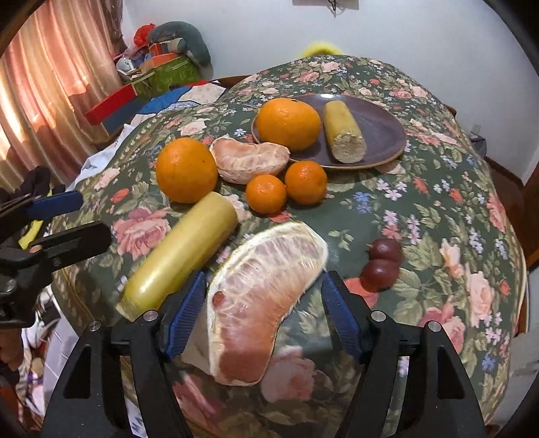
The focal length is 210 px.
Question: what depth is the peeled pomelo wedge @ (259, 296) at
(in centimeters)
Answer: I'd estimate 11.0 centimeters.

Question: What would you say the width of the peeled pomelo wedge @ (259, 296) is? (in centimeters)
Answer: It measures about 4.9 centimeters.

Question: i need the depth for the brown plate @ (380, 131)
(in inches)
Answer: The camera is 8.4 inches from the brown plate @ (380, 131).

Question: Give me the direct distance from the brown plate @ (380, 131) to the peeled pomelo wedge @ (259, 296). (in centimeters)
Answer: It's about 24.0 centimeters.

